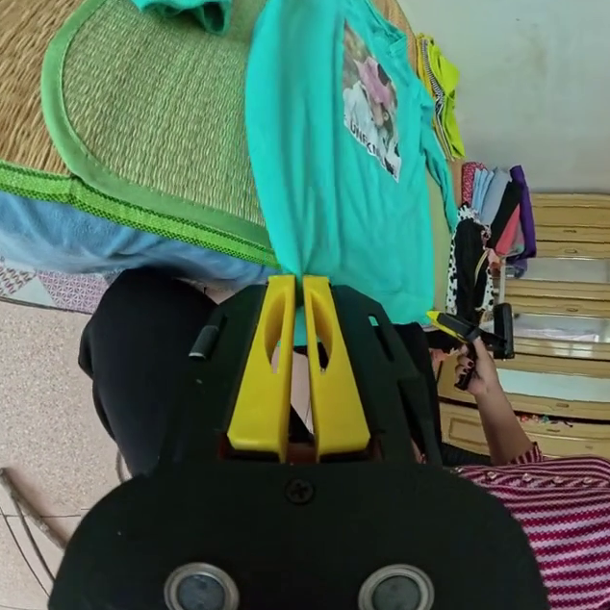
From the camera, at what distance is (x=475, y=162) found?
3.543 feet

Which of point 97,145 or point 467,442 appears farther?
point 467,442

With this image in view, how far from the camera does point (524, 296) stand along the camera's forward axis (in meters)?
1.311

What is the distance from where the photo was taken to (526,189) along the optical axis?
1.034 m

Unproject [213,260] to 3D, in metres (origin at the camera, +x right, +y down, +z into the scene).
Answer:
(-0.069, -0.033, 0.195)

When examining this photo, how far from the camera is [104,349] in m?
0.182

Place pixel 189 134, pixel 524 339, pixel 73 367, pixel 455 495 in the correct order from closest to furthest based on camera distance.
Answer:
pixel 455 495 → pixel 189 134 → pixel 73 367 → pixel 524 339

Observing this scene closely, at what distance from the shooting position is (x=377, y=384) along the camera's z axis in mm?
78

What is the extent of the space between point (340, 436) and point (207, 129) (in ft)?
0.650

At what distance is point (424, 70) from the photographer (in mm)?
569

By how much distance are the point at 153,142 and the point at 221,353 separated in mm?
140

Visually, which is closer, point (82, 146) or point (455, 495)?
point (455, 495)

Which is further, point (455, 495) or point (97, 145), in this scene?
point (97, 145)

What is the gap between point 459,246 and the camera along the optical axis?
920 millimetres

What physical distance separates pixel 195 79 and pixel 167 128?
5.2cm

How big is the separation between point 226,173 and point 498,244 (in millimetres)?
1419

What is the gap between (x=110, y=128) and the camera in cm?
10.9

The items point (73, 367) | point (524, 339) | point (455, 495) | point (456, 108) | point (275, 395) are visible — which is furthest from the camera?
point (524, 339)

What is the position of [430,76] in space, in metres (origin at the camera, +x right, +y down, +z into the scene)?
(0.372, -0.657, 0.562)

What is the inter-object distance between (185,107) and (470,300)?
103.4cm

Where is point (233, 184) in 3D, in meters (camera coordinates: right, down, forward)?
(-0.052, -0.087, 0.179)

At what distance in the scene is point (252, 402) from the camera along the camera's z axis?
0.072 metres
